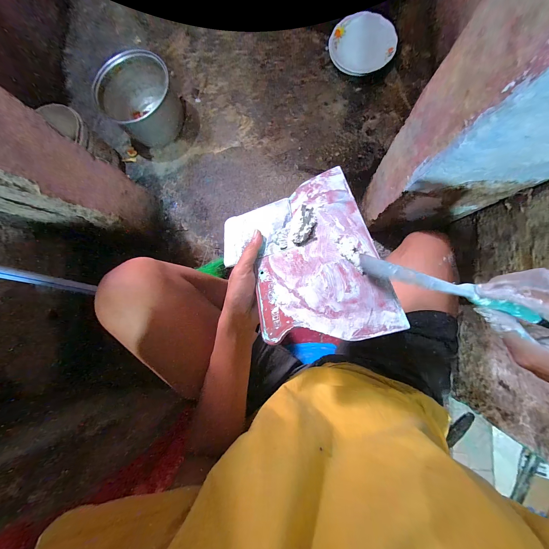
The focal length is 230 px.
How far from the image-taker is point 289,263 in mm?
280

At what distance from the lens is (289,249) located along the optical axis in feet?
0.937

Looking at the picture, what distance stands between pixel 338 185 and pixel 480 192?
0.973 ft

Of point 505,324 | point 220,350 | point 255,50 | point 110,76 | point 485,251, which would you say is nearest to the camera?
point 505,324

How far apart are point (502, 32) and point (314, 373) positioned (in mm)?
431

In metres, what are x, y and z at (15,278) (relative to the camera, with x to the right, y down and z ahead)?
(-0.449, 0.006, 0.401)

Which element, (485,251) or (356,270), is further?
(485,251)

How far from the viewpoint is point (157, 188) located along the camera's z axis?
2.539 feet

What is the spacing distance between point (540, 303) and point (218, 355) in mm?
313

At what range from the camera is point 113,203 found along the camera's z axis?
22.82 inches

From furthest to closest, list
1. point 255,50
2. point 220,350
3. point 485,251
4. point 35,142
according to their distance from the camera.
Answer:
point 255,50, point 485,251, point 35,142, point 220,350

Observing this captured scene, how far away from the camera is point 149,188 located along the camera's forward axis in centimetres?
77.2

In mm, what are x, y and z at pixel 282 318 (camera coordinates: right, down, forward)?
(9, 49, 258)

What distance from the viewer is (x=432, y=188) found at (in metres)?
0.387

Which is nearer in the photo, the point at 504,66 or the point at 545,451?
the point at 504,66

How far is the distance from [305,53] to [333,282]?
94.4cm

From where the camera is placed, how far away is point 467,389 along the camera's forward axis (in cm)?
59.0

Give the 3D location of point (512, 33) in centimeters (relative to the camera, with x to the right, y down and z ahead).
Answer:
(20.6, -20.9, 20.0)

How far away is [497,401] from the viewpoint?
1.634ft

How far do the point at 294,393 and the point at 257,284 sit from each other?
16.4cm

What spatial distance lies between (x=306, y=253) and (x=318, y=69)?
857mm

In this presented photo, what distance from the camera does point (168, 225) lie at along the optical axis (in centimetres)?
75.2

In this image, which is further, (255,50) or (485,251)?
(255,50)
